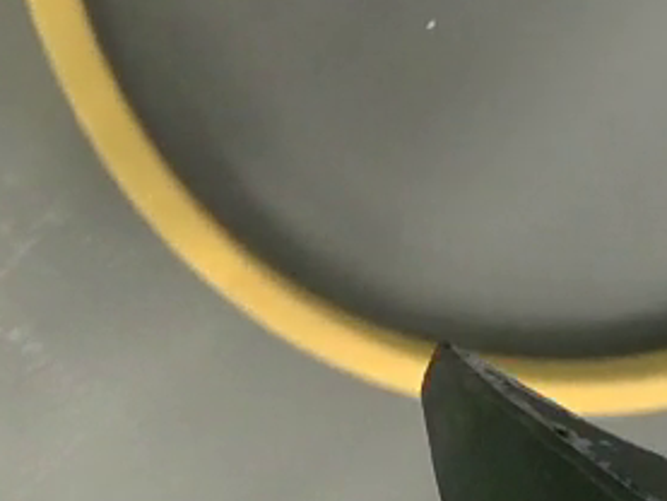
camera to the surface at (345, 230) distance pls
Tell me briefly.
21.1 cm or so.
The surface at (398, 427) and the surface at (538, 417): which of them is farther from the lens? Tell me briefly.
It's the surface at (398, 427).
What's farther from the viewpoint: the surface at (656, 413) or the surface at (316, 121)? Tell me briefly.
I think the surface at (656, 413).
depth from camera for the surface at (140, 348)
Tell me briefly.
Close to 21.1 cm.
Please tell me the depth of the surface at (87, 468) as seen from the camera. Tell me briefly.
Roughly 22.0 cm from the viewpoint.
